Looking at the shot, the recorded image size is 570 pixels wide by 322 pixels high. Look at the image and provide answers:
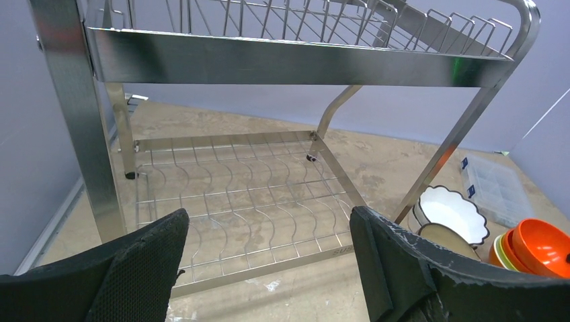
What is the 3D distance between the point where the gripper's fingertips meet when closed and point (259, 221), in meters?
0.388

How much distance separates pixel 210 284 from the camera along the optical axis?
0.414m

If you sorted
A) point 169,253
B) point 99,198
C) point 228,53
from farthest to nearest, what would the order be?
point 99,198
point 228,53
point 169,253

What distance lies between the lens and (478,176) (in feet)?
2.364

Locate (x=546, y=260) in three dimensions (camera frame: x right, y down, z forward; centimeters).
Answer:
(46.0, 17.3, 51.1)

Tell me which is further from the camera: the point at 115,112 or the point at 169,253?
the point at 115,112

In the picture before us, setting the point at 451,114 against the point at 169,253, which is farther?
the point at 451,114

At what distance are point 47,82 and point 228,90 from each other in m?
0.371

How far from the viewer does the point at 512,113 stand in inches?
33.73

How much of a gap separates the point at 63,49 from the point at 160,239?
0.112 metres

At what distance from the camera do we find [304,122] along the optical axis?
809mm

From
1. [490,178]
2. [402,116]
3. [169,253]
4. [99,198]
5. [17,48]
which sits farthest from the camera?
[402,116]

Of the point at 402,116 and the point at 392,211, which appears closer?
the point at 392,211

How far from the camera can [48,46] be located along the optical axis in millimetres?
141

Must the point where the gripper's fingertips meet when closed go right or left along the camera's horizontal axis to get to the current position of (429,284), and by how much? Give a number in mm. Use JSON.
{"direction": "right", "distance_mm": 43}

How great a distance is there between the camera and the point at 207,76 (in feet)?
0.588

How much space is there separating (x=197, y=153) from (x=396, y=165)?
19.24 inches

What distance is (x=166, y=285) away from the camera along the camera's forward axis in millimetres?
117

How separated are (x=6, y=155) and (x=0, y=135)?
0.091 feet

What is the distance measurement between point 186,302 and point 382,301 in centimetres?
37.1

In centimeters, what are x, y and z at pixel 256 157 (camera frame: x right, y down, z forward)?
(-7.3, -1.3, 64.7)

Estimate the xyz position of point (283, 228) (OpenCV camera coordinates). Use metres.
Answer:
(-0.011, 0.117, 0.525)

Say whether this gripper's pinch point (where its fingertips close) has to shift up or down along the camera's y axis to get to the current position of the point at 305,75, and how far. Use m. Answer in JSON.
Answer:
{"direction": "up", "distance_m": 0.088}

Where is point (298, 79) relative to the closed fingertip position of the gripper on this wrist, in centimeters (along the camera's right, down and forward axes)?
(1.4, -8.5, 5.7)

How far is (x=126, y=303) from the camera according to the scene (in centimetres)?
8.6

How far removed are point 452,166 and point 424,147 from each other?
9.2 centimetres

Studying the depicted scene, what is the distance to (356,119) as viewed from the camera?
0.830 meters
